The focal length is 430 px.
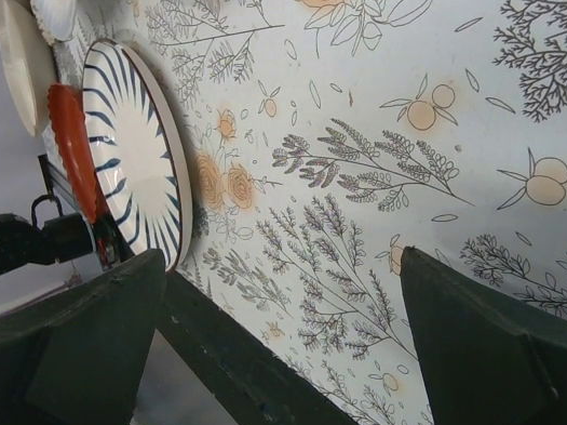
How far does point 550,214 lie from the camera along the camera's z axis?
12.6 cm

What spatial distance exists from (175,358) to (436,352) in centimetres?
43.4

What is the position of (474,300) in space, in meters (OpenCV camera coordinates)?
(0.043, 0.020, 0.095)

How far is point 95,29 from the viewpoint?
38.9cm

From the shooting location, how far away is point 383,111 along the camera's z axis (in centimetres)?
16.3

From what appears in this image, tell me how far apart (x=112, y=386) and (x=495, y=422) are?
8.7 cm

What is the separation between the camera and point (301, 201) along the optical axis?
8.66 inches

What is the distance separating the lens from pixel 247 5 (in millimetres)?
208

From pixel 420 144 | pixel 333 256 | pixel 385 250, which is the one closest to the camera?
pixel 420 144

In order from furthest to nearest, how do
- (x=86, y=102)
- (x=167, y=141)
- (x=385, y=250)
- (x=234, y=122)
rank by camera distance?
1. (x=86, y=102)
2. (x=167, y=141)
3. (x=234, y=122)
4. (x=385, y=250)

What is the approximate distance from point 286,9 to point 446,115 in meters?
0.091

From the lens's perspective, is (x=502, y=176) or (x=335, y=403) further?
(x=335, y=403)

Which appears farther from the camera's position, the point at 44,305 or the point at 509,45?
the point at 509,45

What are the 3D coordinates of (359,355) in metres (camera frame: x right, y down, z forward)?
(0.039, 0.073, 0.220)

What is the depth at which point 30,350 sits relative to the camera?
7.2 cm

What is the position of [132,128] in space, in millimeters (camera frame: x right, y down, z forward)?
(-130, -72, 362)

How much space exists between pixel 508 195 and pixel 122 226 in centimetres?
38.9

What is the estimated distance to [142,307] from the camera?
12.5 cm

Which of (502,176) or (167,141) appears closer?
(502,176)

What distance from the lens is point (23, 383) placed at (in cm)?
7.0

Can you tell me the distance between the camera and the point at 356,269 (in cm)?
20.2

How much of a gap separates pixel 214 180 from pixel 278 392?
0.157 metres
